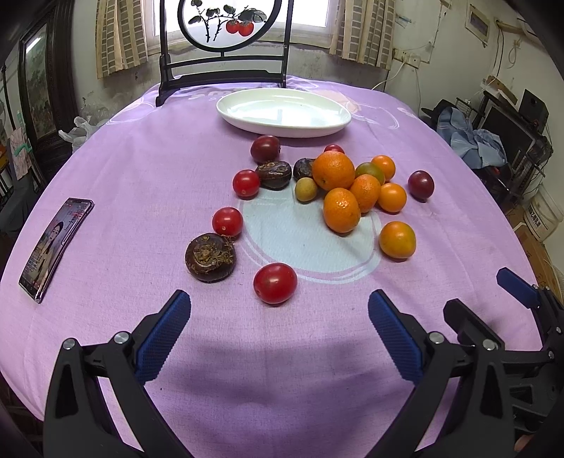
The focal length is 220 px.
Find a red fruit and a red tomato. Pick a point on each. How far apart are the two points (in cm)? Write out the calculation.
Red fruit: at (245, 181), depth ≈ 22.3 cm
Red tomato: at (275, 283), depth ≈ 15.0 cm
Offset across the image ≈ 9.5 cm
Depth offset = 22.3 - 15.0 = 7.3 cm
Total distance = sqrt(offset across the image^2 + depth offset^2) = sqrt(9.5^2 + 7.3^2) = 12.0 cm
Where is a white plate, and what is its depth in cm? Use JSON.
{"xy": [279, 112], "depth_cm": 39.9}
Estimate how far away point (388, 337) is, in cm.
8.2
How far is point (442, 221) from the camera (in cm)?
24.0
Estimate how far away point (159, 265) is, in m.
0.177
